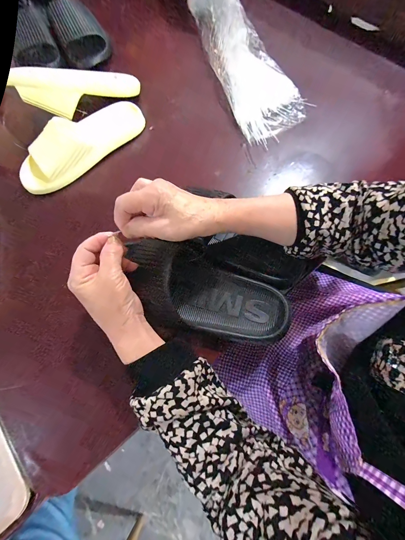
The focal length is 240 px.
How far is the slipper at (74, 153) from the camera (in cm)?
44.3
